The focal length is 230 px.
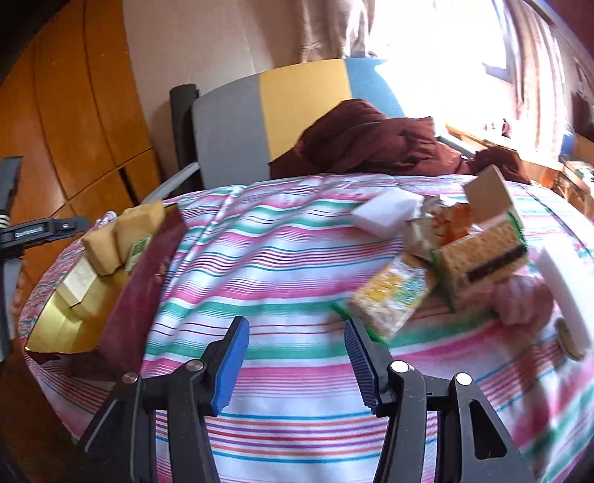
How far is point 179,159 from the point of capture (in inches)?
40.90

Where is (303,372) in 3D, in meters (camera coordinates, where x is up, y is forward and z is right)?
(-0.079, 0.150, 0.005)

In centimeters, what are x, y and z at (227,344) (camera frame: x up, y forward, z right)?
(-3.6, 9.2, -3.0)

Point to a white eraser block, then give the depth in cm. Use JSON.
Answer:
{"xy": [386, 211], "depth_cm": 26.0}

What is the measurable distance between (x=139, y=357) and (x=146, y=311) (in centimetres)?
5.1

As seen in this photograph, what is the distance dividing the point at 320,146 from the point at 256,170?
22.73 inches

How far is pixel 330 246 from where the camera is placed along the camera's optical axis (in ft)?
0.849

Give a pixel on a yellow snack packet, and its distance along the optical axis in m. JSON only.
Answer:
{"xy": [393, 294], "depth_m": 0.170}

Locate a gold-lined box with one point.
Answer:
[55,334]

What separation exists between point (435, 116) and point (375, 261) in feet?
3.258

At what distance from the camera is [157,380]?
0.068 meters

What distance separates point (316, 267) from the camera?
0.236 meters

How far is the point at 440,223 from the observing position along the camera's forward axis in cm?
19.1

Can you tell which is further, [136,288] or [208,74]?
[208,74]

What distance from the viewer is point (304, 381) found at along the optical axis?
0.144 m

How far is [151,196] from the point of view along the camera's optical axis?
28.26 inches

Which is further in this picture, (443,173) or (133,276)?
(443,173)

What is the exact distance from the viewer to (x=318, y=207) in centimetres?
31.7

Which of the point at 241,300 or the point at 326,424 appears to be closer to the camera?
the point at 326,424

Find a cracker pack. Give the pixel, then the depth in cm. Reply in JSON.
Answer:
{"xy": [483, 256], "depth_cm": 14.8}

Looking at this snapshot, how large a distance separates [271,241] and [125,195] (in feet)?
4.100

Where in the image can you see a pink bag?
[520, 297]
